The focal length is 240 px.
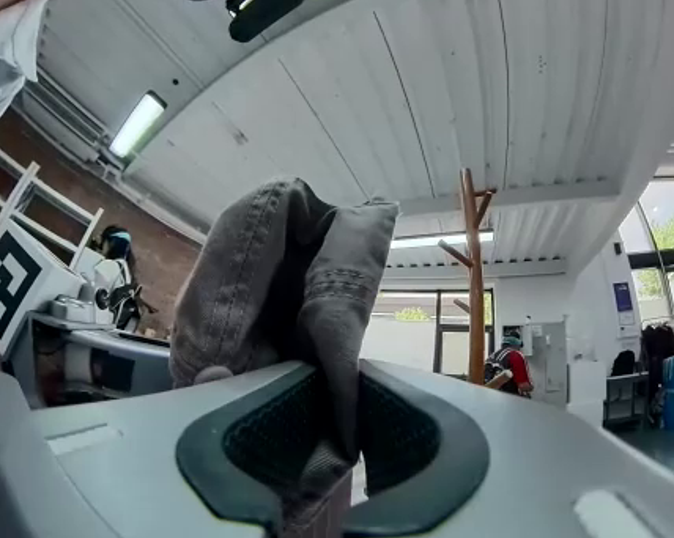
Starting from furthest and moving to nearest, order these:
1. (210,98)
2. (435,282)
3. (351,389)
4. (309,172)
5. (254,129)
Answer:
(435,282) > (309,172) > (254,129) > (210,98) > (351,389)

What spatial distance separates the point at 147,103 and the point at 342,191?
2.124 meters

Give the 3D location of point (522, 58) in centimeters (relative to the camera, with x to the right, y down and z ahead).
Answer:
(120.9, -132.1, 95.4)

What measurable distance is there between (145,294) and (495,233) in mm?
5314

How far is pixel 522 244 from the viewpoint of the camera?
3.011m

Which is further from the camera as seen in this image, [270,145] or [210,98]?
[270,145]

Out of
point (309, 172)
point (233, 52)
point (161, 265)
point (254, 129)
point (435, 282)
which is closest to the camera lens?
point (233, 52)

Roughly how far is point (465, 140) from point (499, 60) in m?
0.724

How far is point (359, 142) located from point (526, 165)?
63.02 inches

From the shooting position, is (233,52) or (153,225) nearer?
(233,52)

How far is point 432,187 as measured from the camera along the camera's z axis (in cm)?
234.0

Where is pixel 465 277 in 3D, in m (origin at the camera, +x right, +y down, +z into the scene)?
(2.277, 0.182, 3.951)

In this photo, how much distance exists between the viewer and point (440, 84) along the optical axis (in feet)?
4.290

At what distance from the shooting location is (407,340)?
4270 millimetres

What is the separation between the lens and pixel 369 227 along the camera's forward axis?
0.365 ft

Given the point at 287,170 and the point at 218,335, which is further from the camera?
the point at 287,170

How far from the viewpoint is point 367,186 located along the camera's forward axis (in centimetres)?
252.5

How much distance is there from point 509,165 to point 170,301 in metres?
5.042

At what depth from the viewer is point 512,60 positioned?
98.8cm

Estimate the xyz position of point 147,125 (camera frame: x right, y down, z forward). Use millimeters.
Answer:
(-1689, -1237, 1541)

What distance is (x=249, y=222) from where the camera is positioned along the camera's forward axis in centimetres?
11.1

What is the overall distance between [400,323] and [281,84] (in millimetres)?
4164

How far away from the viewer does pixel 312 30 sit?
39.02 inches
